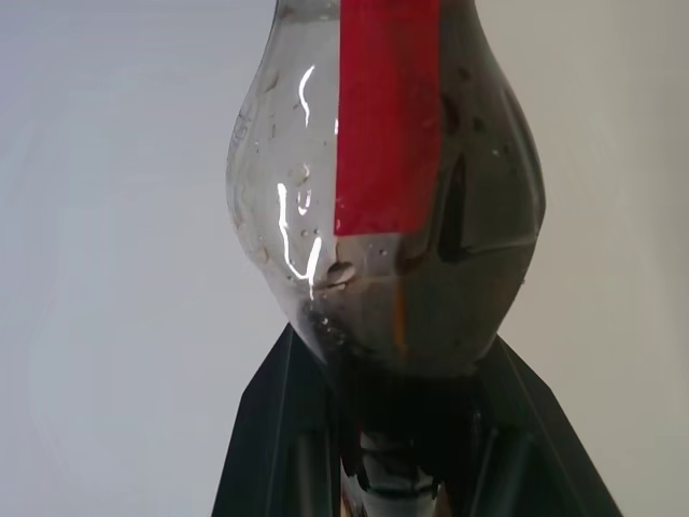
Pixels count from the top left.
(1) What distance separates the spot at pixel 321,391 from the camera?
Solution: Its depth is about 6.5cm.
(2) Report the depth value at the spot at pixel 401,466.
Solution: I'd estimate 7.1cm.
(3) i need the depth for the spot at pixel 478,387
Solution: The spot at pixel 478,387 sits about 6.8cm away.
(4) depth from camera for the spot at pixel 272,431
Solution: I'd say 6.1cm.
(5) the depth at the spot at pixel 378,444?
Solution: It's 6.9cm away.
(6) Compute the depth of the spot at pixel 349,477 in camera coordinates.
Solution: Its depth is about 7.2cm.
